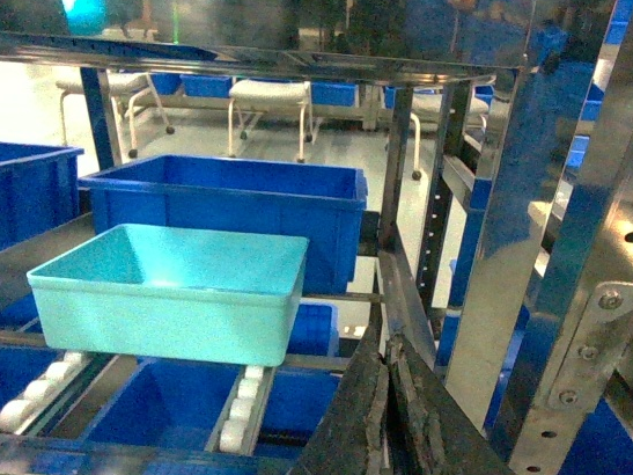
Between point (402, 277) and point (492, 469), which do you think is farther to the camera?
point (402, 277)

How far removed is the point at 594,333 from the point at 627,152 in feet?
0.46

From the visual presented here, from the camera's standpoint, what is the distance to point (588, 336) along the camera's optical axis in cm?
33.3

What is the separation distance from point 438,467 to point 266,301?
50.0 centimetres

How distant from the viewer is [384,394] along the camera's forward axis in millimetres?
79

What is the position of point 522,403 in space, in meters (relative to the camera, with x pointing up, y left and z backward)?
(-0.142, -0.176, -0.386)

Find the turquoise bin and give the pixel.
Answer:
(177, 287)

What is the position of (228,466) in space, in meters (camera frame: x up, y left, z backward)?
(-0.215, 0.082, -0.439)

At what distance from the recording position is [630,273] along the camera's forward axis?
30.5 cm

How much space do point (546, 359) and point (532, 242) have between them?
0.13 meters

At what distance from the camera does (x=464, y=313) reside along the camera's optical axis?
0.995 ft

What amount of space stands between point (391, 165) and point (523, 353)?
648 mm

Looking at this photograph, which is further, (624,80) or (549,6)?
(624,80)

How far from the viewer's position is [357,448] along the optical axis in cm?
6.7

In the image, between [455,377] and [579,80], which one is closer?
[579,80]

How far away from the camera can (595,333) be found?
0.33 meters

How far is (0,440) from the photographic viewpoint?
46.3cm

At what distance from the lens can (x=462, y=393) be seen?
1.091 feet
